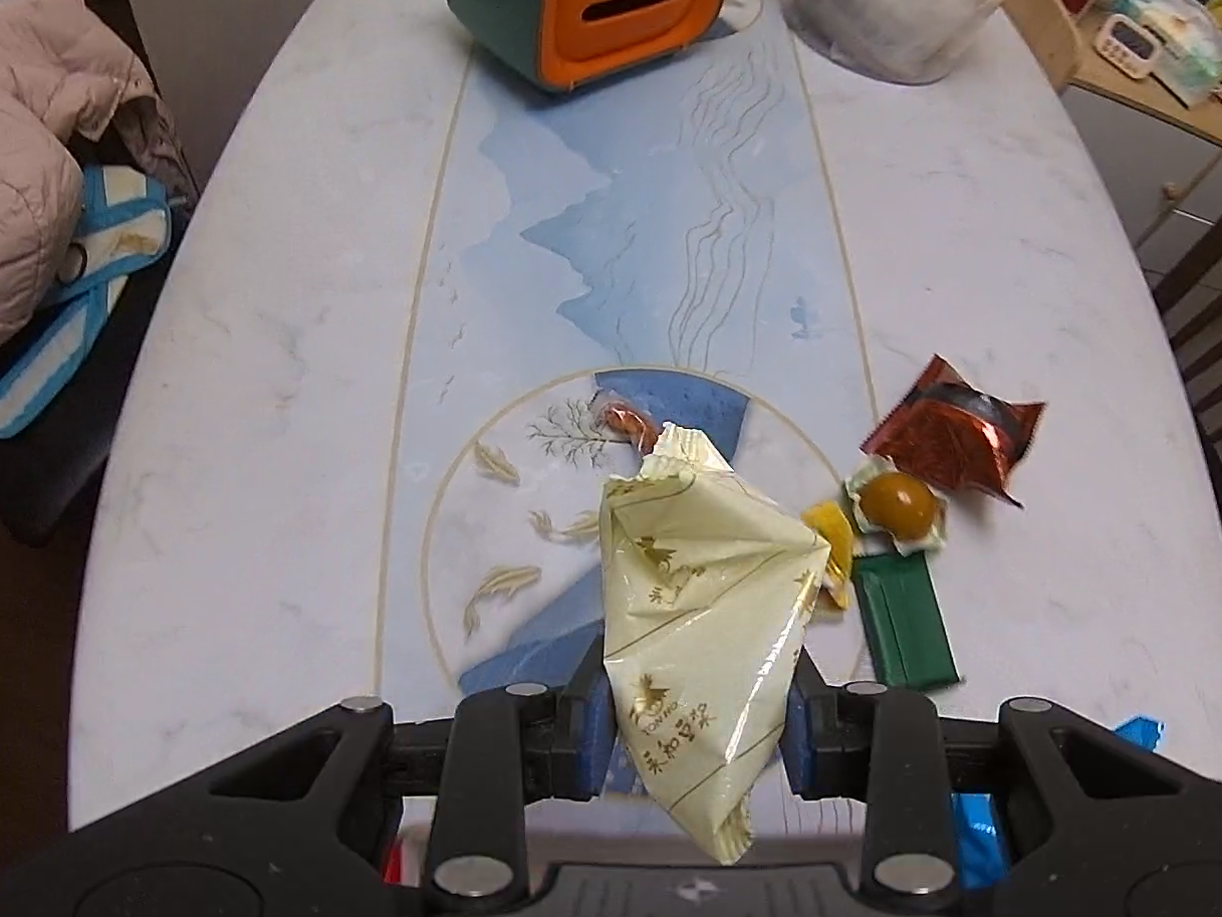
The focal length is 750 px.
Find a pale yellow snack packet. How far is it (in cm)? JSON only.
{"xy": [711, 578], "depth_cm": 13.4}
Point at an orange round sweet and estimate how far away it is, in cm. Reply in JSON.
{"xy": [895, 500], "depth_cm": 42.0}
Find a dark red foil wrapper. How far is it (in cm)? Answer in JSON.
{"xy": [956, 437], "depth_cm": 42.8}
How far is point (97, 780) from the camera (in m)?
0.29
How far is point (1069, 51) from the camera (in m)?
0.67
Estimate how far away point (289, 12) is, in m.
0.85
